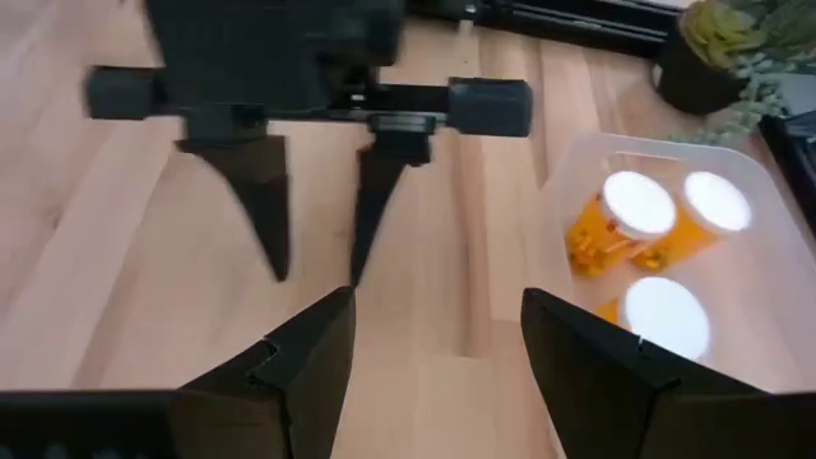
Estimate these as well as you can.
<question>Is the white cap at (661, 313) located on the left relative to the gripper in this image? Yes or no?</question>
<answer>no</answer>
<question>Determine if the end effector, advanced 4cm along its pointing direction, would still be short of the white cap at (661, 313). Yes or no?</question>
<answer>yes</answer>
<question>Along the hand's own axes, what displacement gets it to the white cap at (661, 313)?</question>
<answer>right by 12.0cm, down by 5.6cm, forward by 8.6cm</answer>
